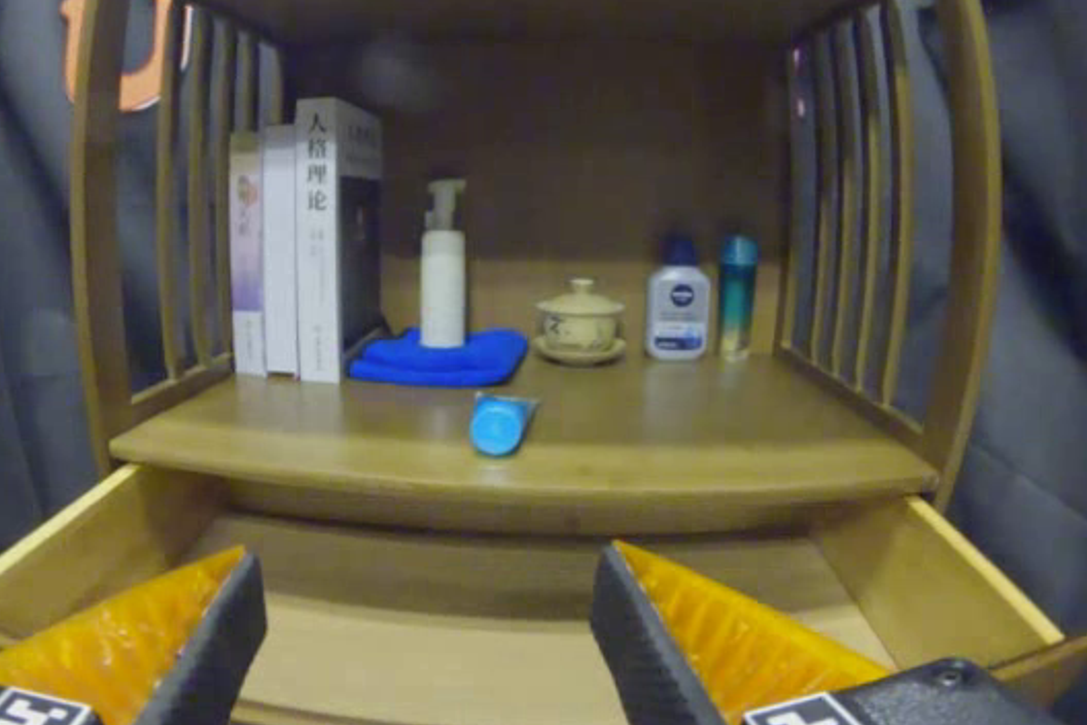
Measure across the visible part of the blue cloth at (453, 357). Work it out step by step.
Actual span ≈ 15.1 cm
Edge pixels: (357, 357), (523, 357)
Span in the image = 523 − 357 = 166 px
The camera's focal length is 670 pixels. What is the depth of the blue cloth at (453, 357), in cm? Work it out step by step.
Depth = focal length × actual span ÷ span in the image = 670 × 15.1 ÷ 166 = 60.9 cm
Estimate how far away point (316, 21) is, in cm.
56.3
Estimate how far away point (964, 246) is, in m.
0.302
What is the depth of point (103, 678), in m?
0.083
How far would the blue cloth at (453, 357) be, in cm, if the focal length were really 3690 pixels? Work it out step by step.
Depth = focal length × actual span ÷ span in the image = 3690 × 15.1 ÷ 166 = 335.7 cm
